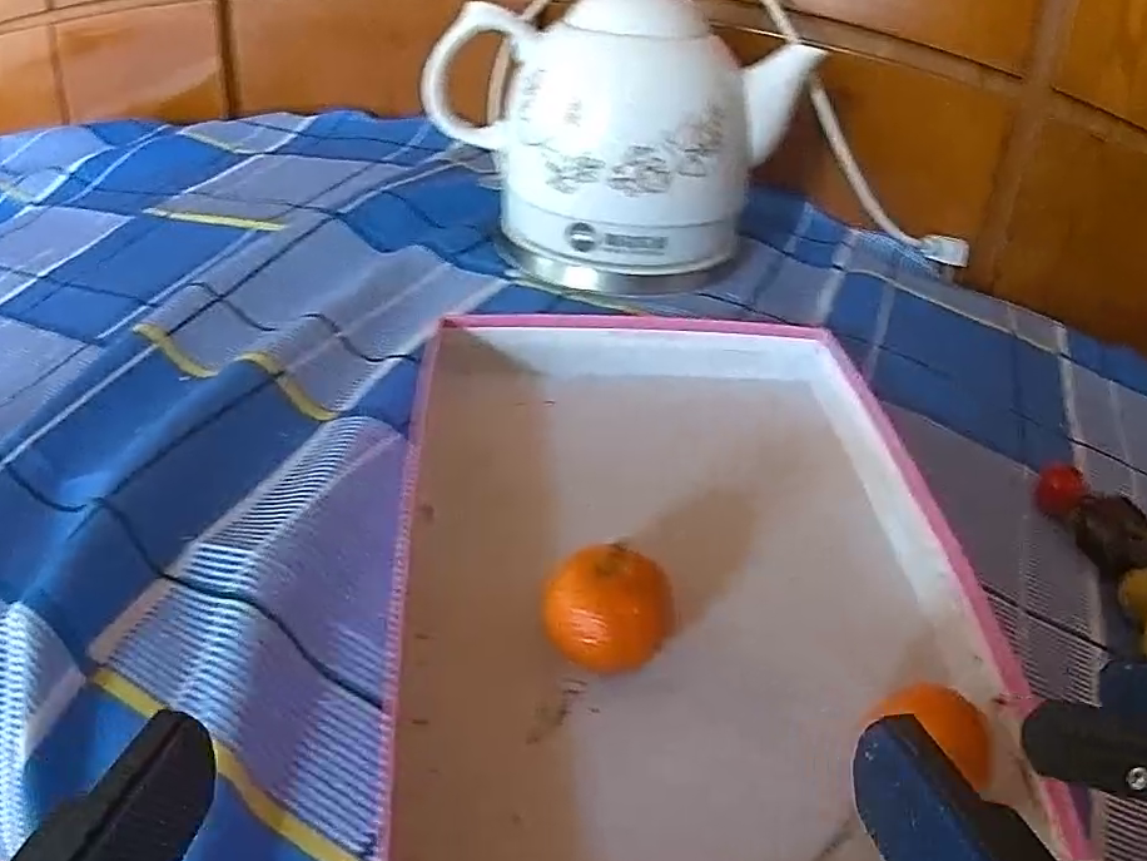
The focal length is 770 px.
Which way does the white kettle slide in the picture if it's pulled toward the red cherry tomato near [1056, 490], left or right? Right.
If each object's y is its pixel distance from the top edge of the image, which is nearer zero, the white kettle or the orange fruit near [604, 609]? The white kettle.
Would it be accurate to say the white kettle is farther from the camera than the orange fruit near [604, 609]? Yes.
Once the picture is given a quarter turn to the right, is the red cherry tomato near [1056, 490] positioned higher or lower than the white kettle? Lower.
If the photo is trimmed a little at a time from the bottom, which of the orange fruit near [604, 609] or the white kettle gets cut off first? The orange fruit.
